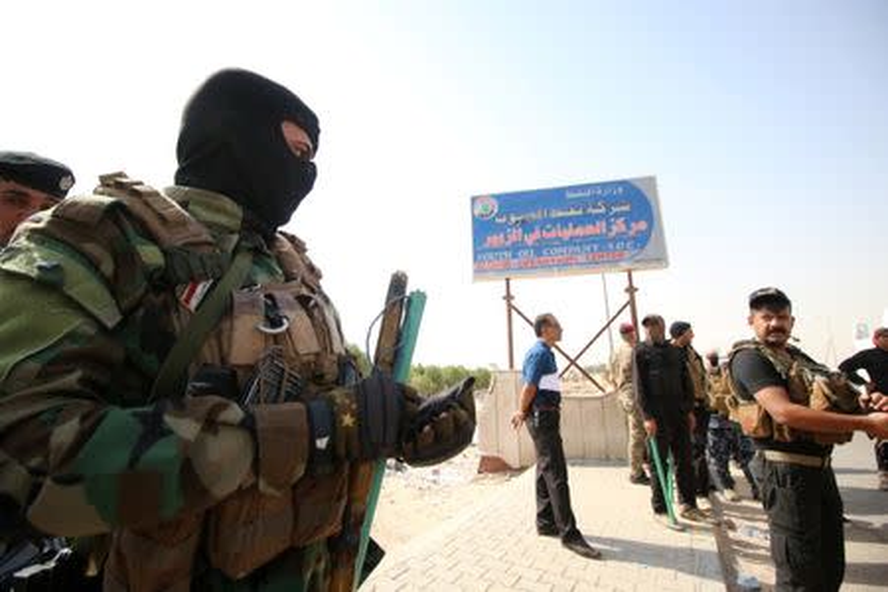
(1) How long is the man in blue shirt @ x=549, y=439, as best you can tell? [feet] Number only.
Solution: 5.2
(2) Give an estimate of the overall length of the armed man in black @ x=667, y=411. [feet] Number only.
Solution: 5.1
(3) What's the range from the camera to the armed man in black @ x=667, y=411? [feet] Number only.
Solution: 15.4
